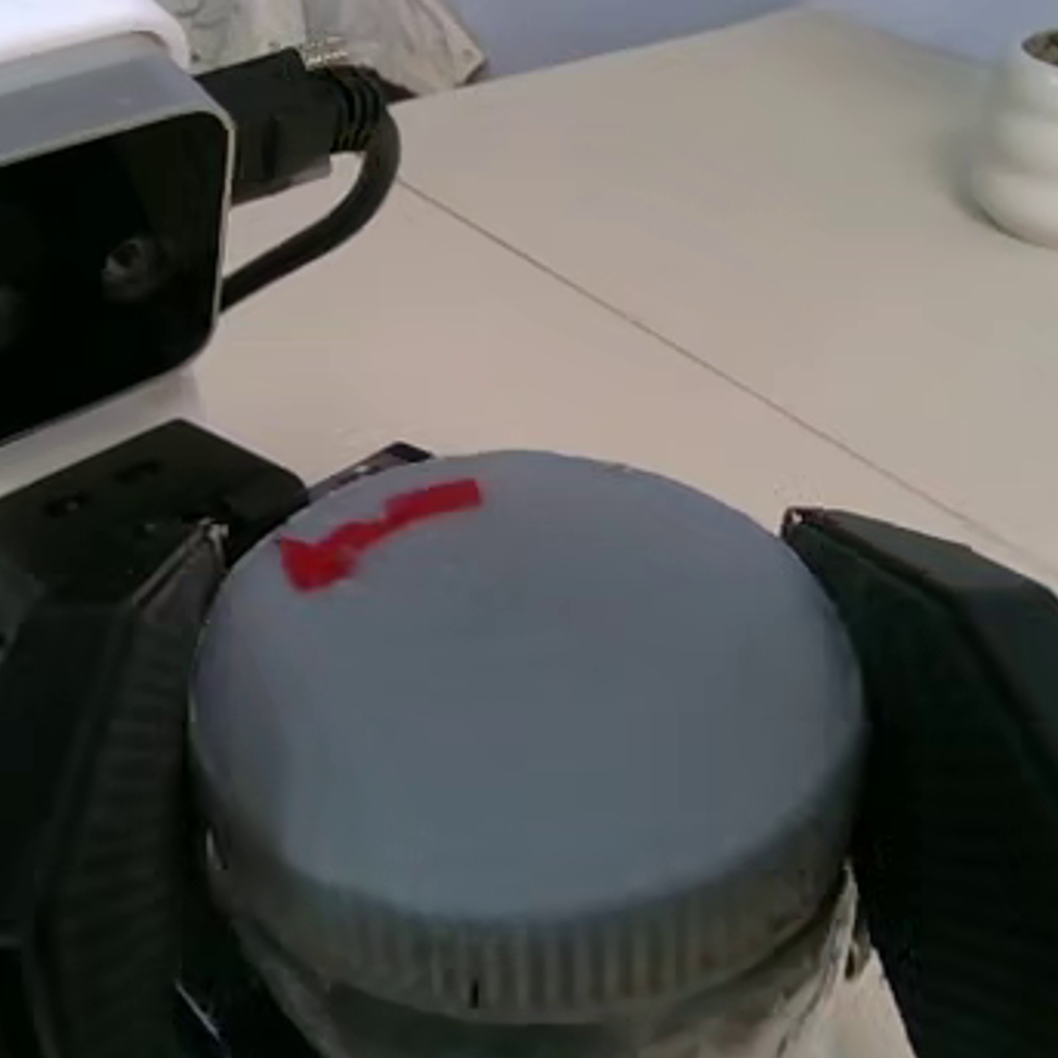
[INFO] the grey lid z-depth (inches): 3
